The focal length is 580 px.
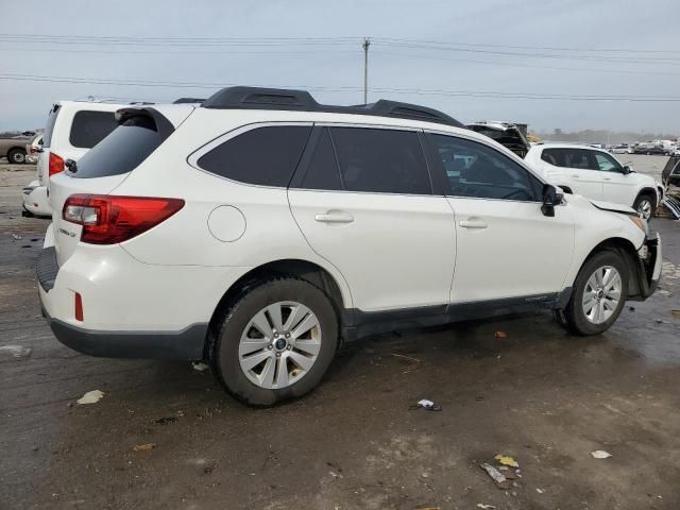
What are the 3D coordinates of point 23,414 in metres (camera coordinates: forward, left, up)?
(3.45, 1.89, -0.96)

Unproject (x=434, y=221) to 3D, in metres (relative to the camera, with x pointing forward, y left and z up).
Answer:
(3.96, -0.65, 0.23)

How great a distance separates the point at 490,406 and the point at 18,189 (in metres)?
17.7

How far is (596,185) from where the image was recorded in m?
12.8

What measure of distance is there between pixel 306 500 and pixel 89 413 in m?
1.58

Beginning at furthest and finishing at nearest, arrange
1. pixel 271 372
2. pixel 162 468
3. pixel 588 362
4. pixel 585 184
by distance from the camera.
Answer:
pixel 585 184 → pixel 588 362 → pixel 271 372 → pixel 162 468

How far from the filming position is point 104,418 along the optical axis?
11.3 ft

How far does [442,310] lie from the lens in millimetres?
4172

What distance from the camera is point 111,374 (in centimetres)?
408

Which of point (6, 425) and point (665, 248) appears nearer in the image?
point (6, 425)

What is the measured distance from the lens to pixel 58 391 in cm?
379

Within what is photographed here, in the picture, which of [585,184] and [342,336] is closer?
[342,336]

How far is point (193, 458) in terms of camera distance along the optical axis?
120 inches

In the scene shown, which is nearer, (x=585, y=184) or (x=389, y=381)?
(x=389, y=381)

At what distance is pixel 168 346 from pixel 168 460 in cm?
60

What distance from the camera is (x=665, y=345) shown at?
200 inches

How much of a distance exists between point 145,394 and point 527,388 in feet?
8.62

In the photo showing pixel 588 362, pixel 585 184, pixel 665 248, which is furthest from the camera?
pixel 585 184

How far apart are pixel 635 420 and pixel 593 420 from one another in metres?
0.28

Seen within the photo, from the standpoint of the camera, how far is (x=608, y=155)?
13.1 m

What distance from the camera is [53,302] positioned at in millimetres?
3244

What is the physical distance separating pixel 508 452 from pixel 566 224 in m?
2.24

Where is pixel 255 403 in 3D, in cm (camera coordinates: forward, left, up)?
(352, 52, -91)
